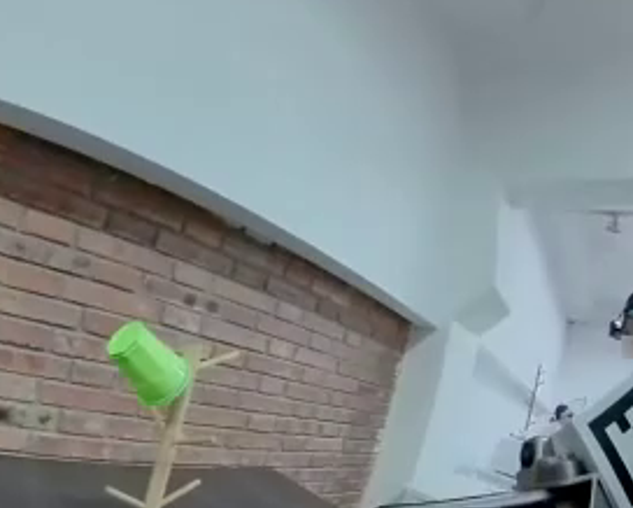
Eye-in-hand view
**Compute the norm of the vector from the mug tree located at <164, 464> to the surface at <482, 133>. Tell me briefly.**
roughly 213.1 centimeters

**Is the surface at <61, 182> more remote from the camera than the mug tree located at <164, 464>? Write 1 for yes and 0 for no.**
1

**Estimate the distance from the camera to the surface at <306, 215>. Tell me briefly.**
Looks like 101.2 centimeters.

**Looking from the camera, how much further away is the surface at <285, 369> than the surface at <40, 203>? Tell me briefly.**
Estimated 49.3 centimeters.

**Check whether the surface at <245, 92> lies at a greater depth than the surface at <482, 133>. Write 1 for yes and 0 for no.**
0

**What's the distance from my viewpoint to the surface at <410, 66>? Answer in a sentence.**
It's about 165.3 centimeters away.

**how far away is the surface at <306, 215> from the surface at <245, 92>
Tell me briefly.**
Best guess: 35.5 centimeters.

